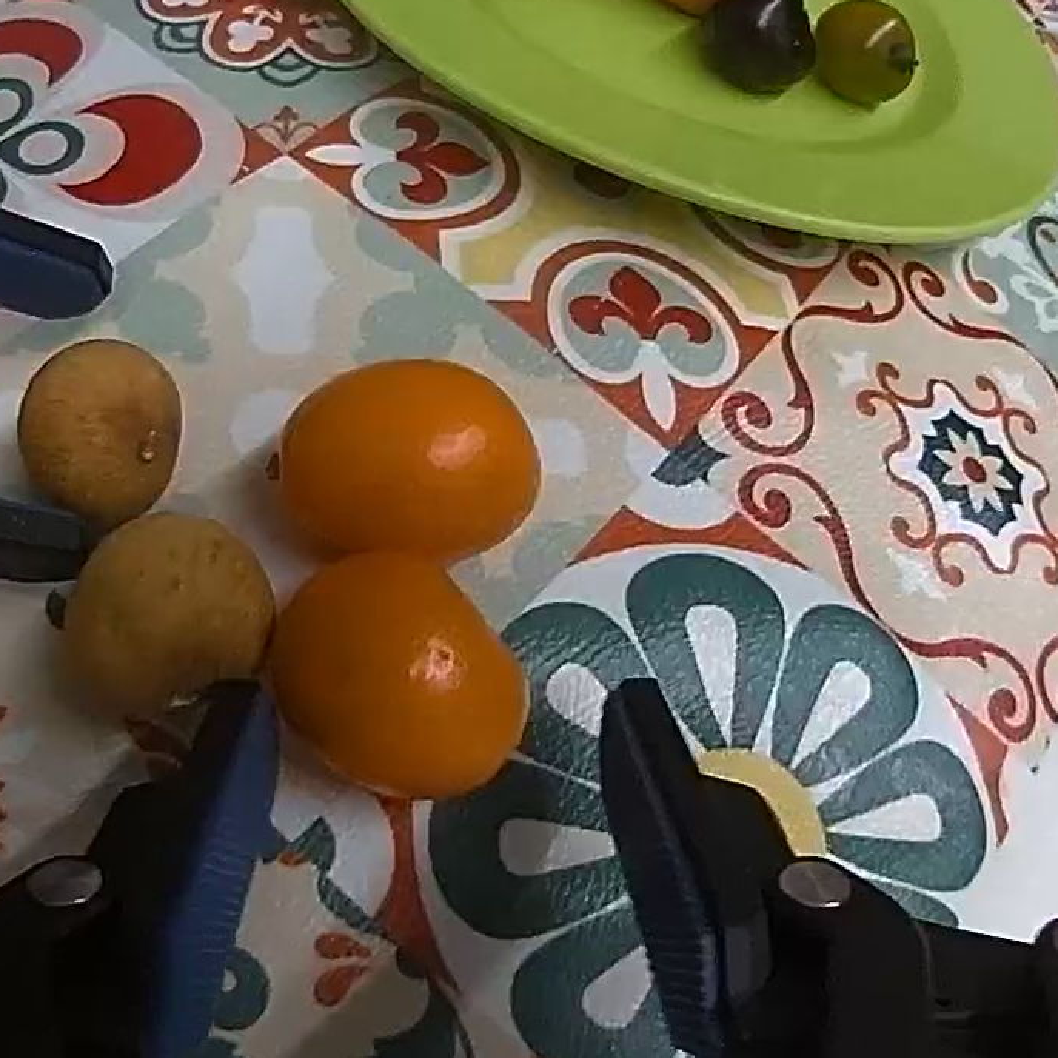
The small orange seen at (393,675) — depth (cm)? 11.4
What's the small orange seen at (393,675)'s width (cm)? 3.4
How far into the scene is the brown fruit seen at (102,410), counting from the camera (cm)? 12.9
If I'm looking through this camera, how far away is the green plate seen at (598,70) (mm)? 207
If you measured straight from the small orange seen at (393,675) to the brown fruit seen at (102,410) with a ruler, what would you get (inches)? 2.2
